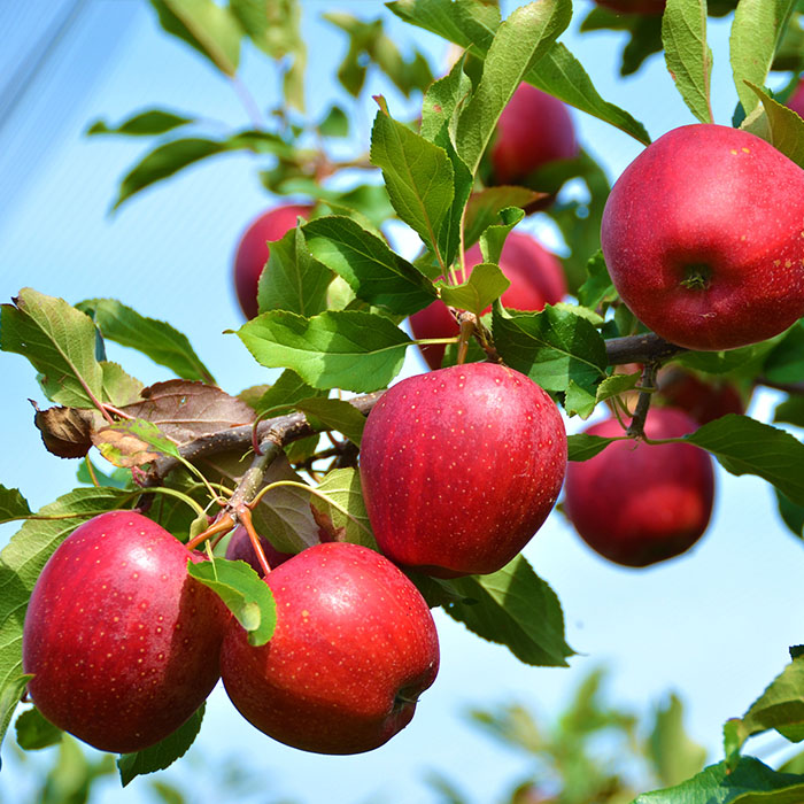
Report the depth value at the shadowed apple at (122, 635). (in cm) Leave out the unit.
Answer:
49.3
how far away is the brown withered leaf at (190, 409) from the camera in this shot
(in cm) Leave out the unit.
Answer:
59.6
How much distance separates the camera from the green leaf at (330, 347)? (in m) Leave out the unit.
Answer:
0.545
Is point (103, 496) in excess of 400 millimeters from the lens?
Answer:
Yes.
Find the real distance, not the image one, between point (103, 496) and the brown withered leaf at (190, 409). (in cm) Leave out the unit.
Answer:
5.2
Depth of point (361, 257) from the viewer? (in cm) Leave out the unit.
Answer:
55.3
